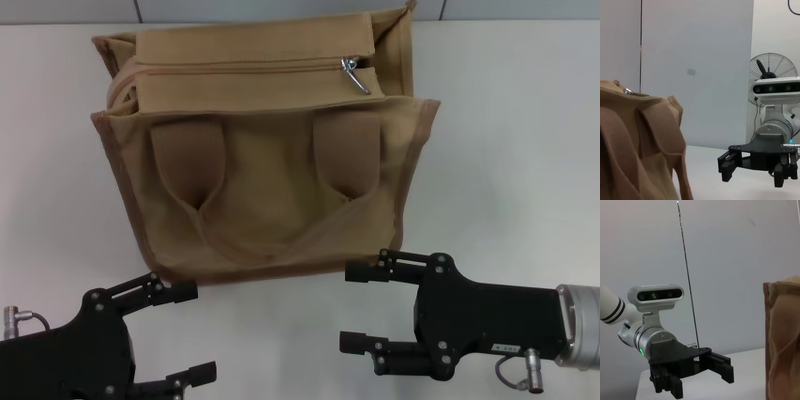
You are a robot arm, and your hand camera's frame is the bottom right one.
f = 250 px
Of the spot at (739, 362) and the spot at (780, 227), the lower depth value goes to the spot at (739, 362).
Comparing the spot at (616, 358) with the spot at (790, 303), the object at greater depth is the spot at (616, 358).
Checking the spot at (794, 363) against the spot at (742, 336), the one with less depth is the spot at (794, 363).
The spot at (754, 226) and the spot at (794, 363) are 66 cm apart.
